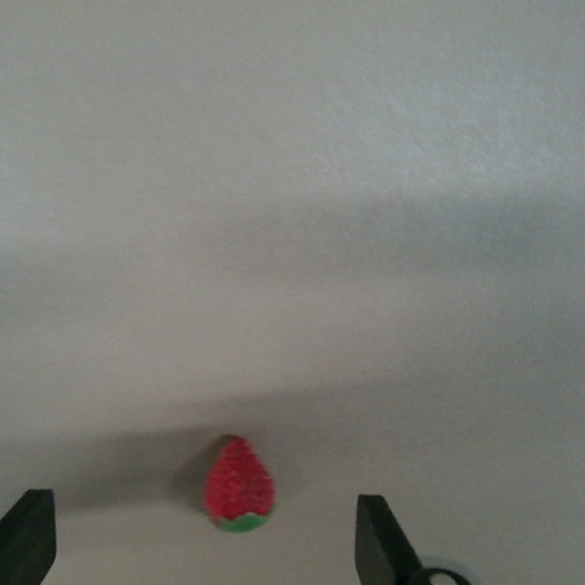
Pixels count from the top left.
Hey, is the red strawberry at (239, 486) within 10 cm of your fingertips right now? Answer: Yes.
